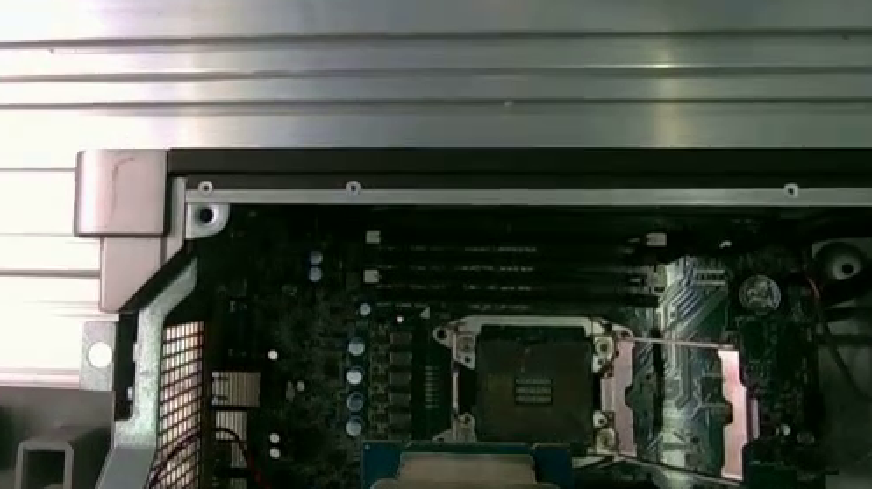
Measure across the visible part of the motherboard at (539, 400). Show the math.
Real size ≈ 29.8 cm
Edges: (212, 386), (820, 413)
Apparent size = √((820 - 212)² + (413 - 386)²) = 609 px
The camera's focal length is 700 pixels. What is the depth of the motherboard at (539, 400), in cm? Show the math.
Distance from the camera = focal length · real size / apparent size = 700 · 29.8 / 609 = 34.3 cm
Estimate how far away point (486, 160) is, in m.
0.218
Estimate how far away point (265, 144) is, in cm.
39.7
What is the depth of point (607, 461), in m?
0.339
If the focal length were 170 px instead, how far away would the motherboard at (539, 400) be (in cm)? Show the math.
Distance from the camera = focal length · real size / apparent size = 170 · 29.8 / 609 = 8.3 cm
